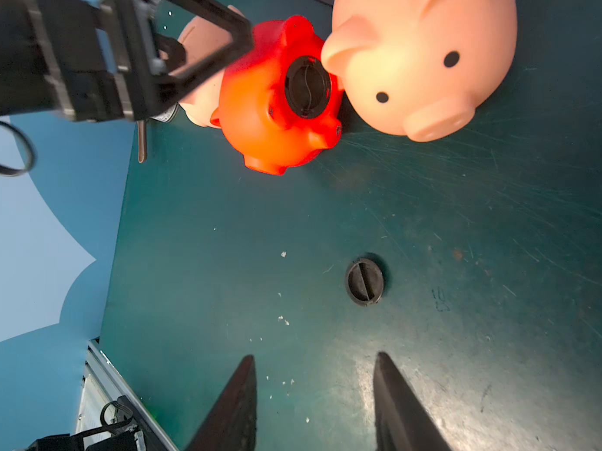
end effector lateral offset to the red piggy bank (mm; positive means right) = -22
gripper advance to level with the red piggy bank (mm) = 172
